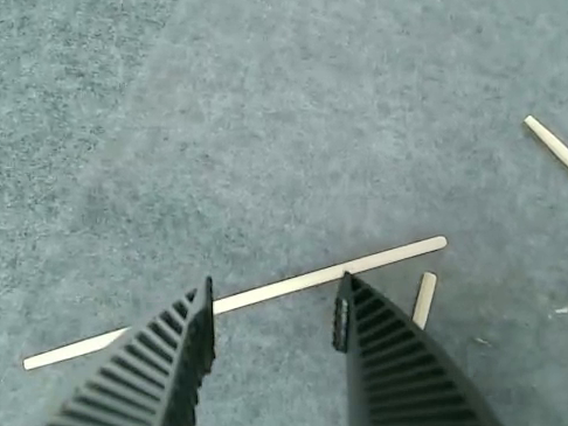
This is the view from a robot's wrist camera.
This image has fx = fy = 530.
The loose chopstick at x=236, y=297 has a depth from the camera of 238mm.
The depth of the spot at pixel x=554, y=223 is 256mm.
Of the spot at pixel x=63, y=88 and the spot at pixel x=347, y=298, the one in front from the camera's view is the spot at pixel x=347, y=298.
For the spot at pixel x=494, y=30 versus the spot at pixel x=506, y=421, closer to the camera is the spot at pixel x=506, y=421.
The distance separating the spot at pixel x=347, y=298 and the loose chopstick at x=236, y=297 is roughly 124mm.
From where the picture was taken, the spot at pixel x=302, y=191 is about 254mm away.
As the crow flies, the spot at pixel x=554, y=223 to the spot at pixel x=63, y=88 is 247mm.
